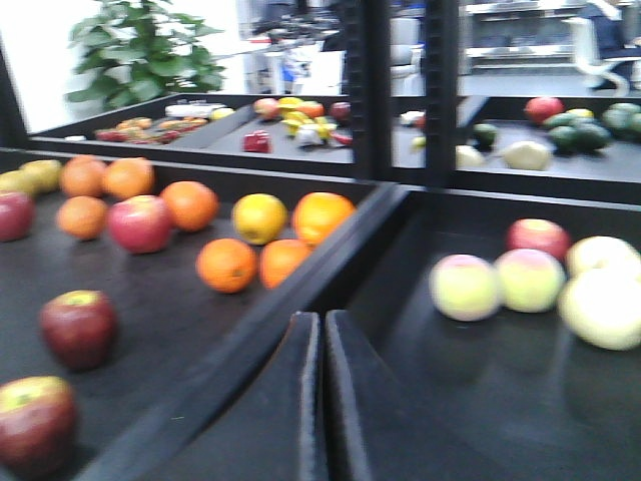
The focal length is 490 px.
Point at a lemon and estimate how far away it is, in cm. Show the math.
Location: (258, 215)
Endpoints: (240, 235), (277, 198)
Size in the image = sqrt((277 - 240)^2 + (235 - 198)^2) = 52 px
Real size: about 8.5 cm
Distance = focal length * real size / size in the image = 490 * 8.5 / 52 = 80.1 cm
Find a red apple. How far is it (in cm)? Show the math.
Location: (78, 323)
Endpoints: (75, 290), (82, 369)
Size in the image = sqrt((82 - 75)^2 + (369 - 290)^2) = 79 px
Real size: about 8.6 cm
Distance = focal length * real size / size in the image = 490 * 8.6 / 79 = 53.3 cm
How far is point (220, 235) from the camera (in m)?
0.876
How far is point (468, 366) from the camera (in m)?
0.524
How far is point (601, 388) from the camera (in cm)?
48.3
